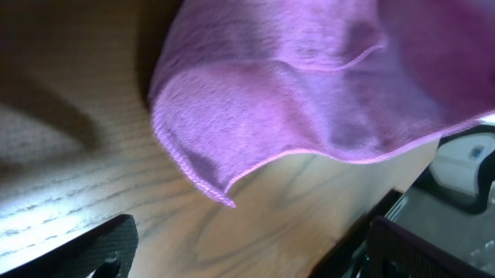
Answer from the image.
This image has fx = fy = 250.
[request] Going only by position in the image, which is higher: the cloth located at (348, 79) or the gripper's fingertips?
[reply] In the image, the cloth located at (348, 79) appears higher than the gripper's fingertips.
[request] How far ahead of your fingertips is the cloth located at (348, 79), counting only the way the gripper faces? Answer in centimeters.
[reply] 12.2 centimeters from the fingertips.
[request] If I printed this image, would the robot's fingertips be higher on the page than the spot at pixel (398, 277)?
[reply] Yes.
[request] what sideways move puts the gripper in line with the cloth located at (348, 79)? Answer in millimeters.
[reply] Looks like 76 millimeters right.
